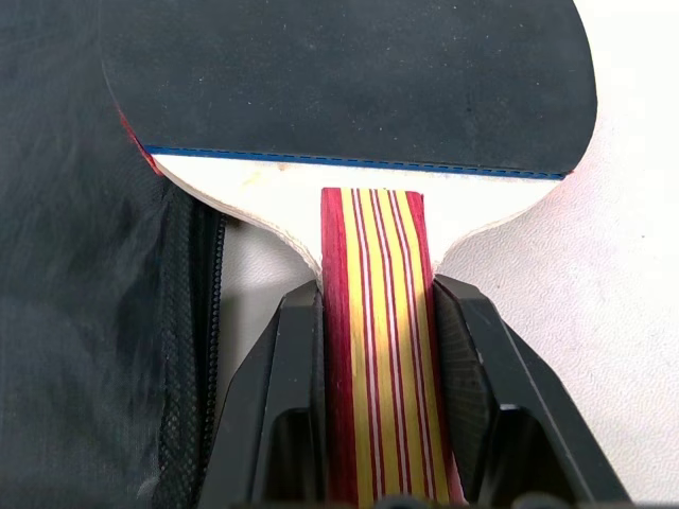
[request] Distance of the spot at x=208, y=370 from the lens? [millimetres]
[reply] 100 millimetres
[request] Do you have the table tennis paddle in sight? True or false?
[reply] true
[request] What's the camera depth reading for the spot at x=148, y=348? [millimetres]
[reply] 103 millimetres
